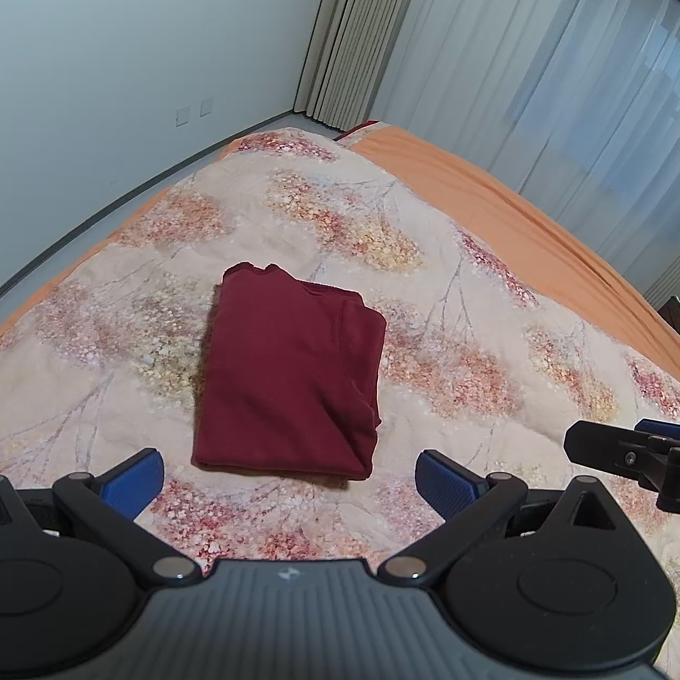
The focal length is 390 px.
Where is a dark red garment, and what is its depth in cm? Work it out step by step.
Location: (290, 390)
Endpoints: (207, 360), (376, 385)
Size in pixels = √((376 − 207)² + (385 − 360)²) = 171 px
True size ≈ 19.8 cm
Depth = focal length × true size ÷ size in pixels = 390 × 19.8 ÷ 171 = 45.2 cm
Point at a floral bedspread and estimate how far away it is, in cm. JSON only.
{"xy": [488, 368], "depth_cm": 59.0}
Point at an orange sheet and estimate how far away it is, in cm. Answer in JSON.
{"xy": [535, 248], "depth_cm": 104.0}
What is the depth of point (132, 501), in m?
0.110
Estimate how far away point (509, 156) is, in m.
1.949
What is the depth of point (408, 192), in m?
0.747
